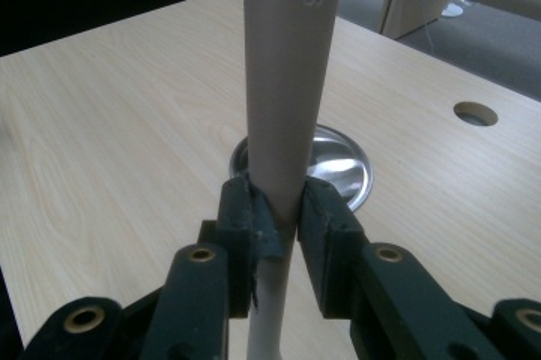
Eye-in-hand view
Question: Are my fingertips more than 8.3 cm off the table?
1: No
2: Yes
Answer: 2

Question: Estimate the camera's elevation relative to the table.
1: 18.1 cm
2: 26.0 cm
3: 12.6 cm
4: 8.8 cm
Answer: 2

